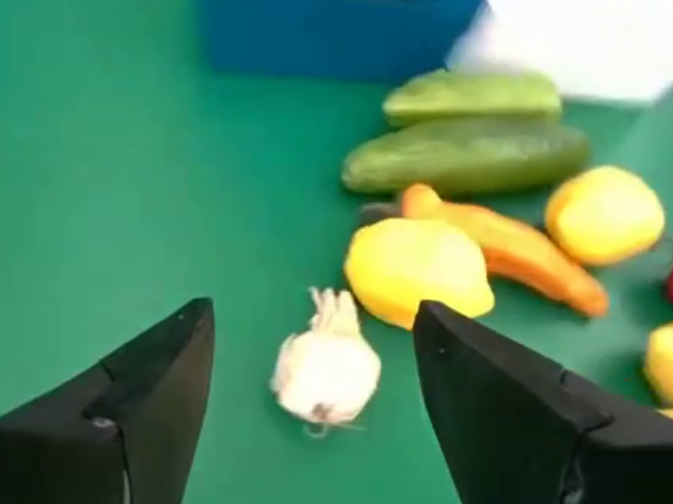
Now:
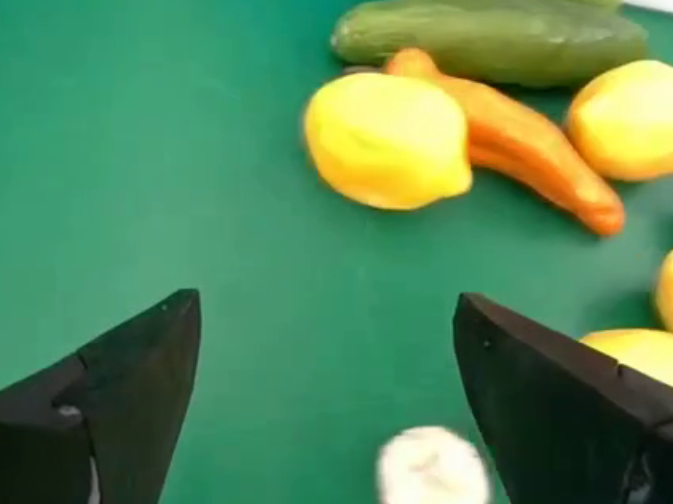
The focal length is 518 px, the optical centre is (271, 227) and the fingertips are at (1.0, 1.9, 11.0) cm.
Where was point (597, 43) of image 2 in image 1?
[555, 155]
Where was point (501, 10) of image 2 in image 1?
[480, 138]
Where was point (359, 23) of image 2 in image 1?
[366, 163]
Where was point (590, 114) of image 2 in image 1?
[566, 220]
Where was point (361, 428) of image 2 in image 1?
out of view
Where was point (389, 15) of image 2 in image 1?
[392, 155]
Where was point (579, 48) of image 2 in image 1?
[543, 161]
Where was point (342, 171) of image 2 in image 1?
[386, 307]
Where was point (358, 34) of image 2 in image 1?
[366, 173]
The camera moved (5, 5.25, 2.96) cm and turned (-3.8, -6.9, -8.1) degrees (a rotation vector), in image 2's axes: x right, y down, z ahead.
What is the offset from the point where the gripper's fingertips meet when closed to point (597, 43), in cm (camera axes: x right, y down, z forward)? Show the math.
In image 1: (555, 155)
Lens distortion: small
Corrected for the turn = (555, 155) rotated by (3.8, 6.9, 8.1) degrees = (656, 162)
Parallax in y = 162 − 43 = 119 px
Pixels from centre = 162 − 227 = -65 px
Depth = (focal length × move down − pixels from centre × move ahead) ÷ parallax = (518 × 5.25 − (-65) × 2.96) ÷ 119 = (2719.5 − (-192.4)) ÷ 119 = 2911.9 ÷ 119 = 24.5 cm
Right of the camera ≈ 15.6 cm
Down from the camera ≈ -8.8 cm
From the fingertips = (right, down, depth) − fingertips = (15.6, -8.8, 24.5) − (1.0, 1.9, 11.0) = (14.6, -10.7, 13.5) cm
Would closing now pinch that exact spot? no
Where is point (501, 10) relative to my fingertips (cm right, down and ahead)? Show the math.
In image 1: (480, 138)
Lens distortion: small
Corrected for the turn = (480, 138) rotated by (3.8, 6.9, 8.1) degrees = (574, 133)
Parallax in y = 133 − 10 = 123 px
Pixels from centre = 133 − 227 = -94 px
Depth = (focal length × move down − pixels from centre × move ahead) ÷ parallax = (518 × 5.25 − (-94) × 2.96) ÷ 123 = (2719.5 − (-278.24)) ÷ 123 = 2997.74 ÷ 123 = 24.4 cm
Right of the camera ≈ 11.0 cm
Down from the camera ≈ -10.3 cm
From the fingertips = (right, down, depth) − fingertips = (11.0, -10.3, 24.4) − (1.0, 1.9, 11.0) = (10.0, -12.2, 13.4) cm
Would closing now pinch that exact spot? no
